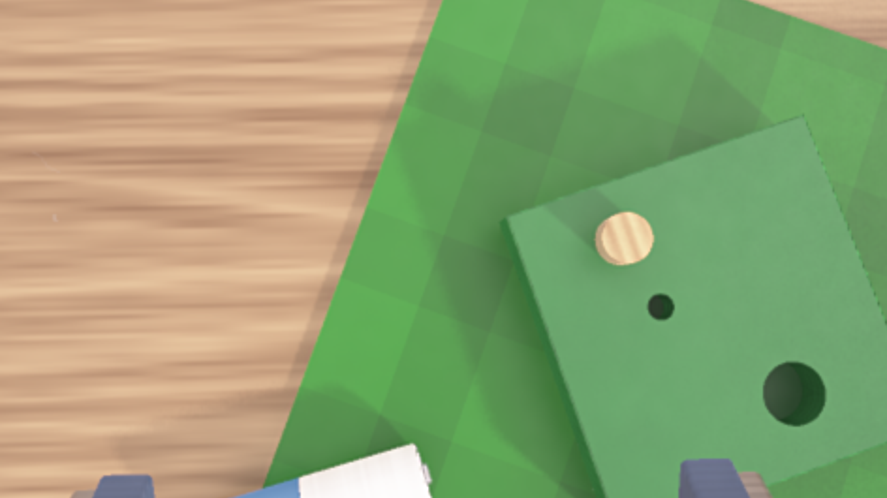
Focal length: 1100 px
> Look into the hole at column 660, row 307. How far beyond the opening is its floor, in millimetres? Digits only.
10
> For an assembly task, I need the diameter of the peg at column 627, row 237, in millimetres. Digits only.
11
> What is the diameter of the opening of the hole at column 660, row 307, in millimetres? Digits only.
6
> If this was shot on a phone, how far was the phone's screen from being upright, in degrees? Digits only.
86
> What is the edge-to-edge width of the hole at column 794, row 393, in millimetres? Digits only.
14
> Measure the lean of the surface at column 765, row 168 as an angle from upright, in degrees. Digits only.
90
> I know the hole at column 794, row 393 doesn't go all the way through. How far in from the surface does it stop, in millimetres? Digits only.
15
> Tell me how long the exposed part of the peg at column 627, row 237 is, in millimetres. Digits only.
9
